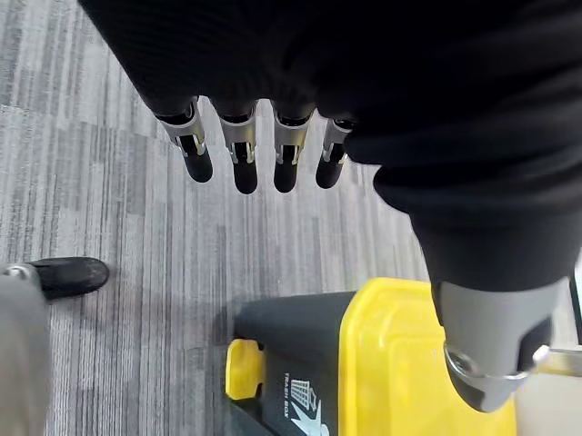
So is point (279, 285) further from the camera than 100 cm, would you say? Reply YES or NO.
NO
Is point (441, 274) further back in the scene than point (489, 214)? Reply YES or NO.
YES
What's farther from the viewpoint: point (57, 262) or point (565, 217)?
Point (57, 262)
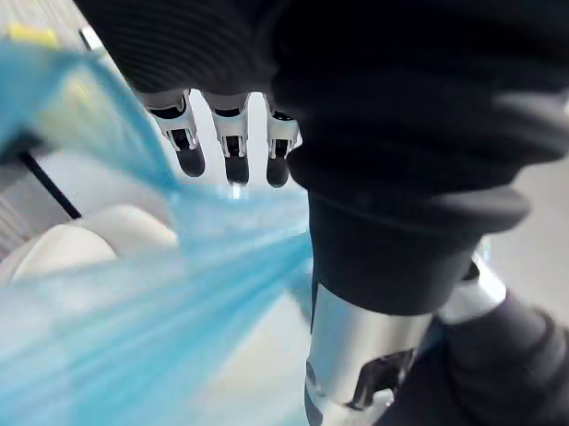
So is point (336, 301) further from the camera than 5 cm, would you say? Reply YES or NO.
YES
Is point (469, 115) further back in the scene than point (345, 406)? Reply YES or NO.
NO
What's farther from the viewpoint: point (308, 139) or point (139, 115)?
Point (139, 115)
